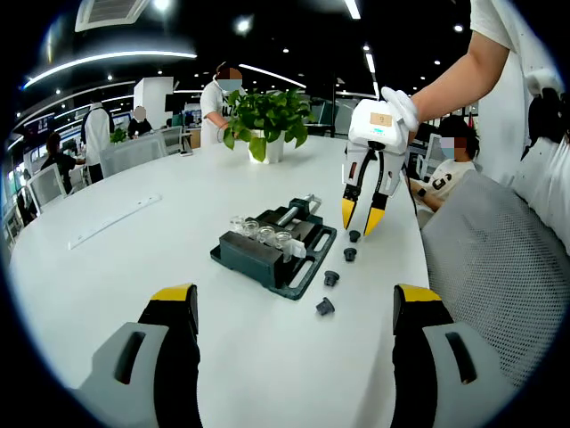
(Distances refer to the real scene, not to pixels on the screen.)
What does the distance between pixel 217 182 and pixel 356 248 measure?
42.4cm

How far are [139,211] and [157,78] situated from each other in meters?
5.642

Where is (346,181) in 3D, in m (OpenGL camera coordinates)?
(0.081, 0.038, -0.270)

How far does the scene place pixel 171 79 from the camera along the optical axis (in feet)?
11.839

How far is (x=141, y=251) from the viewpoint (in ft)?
0.740

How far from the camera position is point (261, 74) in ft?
15.329

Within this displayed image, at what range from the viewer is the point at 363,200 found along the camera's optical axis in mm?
439

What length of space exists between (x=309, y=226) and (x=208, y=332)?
195 millimetres

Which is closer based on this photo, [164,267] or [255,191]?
[164,267]

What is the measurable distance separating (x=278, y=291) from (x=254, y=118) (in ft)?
1.915

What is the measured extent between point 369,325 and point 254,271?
0.453ft

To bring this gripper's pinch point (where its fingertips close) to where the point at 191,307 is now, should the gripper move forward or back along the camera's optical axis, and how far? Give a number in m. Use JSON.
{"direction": "back", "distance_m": 0.038}

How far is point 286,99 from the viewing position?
23.63 inches

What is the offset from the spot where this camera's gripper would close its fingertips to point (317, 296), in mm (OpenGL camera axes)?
(24, -40, -76)

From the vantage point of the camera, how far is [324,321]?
0.531 ft

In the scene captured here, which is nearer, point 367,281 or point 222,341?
point 222,341

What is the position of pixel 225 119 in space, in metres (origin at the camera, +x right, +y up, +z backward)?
(-0.526, 0.688, -1.309)

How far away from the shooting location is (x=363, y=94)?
495.1cm

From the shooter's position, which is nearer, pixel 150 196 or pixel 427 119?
pixel 427 119

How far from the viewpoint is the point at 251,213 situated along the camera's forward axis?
0.359 meters

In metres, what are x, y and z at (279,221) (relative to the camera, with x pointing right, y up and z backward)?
(-0.018, -0.020, -0.261)

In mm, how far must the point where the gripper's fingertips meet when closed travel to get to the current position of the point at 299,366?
77

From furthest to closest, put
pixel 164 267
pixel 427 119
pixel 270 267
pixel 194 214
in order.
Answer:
pixel 194 214 → pixel 427 119 → pixel 164 267 → pixel 270 267

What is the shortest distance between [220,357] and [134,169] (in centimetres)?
98.1

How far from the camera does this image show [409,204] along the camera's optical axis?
1.412ft

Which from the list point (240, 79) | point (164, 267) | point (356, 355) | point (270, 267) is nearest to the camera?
point (356, 355)

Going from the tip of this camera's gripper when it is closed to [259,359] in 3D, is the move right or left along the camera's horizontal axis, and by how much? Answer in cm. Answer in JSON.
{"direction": "left", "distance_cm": 3.2}
